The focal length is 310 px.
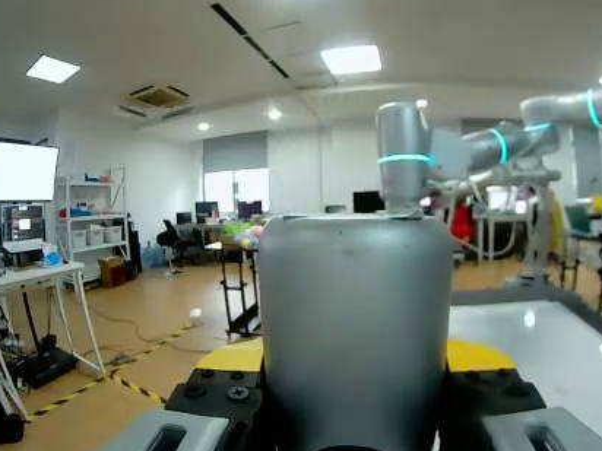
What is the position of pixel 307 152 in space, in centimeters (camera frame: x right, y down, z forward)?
(9.2, -121.4, 507.8)

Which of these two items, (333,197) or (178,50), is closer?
(178,50)

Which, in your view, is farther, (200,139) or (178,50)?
(200,139)

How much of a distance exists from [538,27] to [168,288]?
5136 mm

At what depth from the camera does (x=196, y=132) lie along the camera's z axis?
17.539 feet

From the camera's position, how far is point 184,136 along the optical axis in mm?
5482

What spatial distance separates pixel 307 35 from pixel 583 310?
2968 mm

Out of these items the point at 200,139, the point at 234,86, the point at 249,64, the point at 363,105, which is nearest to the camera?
the point at 249,64

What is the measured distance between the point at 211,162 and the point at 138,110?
1889 mm

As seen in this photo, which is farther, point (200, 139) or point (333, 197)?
point (200, 139)

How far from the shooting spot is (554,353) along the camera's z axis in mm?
351

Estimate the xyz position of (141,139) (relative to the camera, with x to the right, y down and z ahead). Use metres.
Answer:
(-2.865, -1.425, 4.772)

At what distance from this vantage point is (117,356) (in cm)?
187.0

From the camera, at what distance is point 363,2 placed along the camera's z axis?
197.8 cm

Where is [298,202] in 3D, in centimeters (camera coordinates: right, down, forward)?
(-3.9, -38.7, 517.7)

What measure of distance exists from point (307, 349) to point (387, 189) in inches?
20.37

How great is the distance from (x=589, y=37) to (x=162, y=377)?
4616 millimetres

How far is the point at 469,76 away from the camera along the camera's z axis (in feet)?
10.485

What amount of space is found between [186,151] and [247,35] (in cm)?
368.3

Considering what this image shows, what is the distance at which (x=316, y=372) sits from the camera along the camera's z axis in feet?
0.228

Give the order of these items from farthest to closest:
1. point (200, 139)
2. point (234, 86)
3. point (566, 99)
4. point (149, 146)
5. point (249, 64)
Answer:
point (200, 139) → point (149, 146) → point (234, 86) → point (249, 64) → point (566, 99)

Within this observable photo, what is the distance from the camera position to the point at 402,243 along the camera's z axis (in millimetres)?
67

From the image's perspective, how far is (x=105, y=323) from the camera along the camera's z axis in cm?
247.9
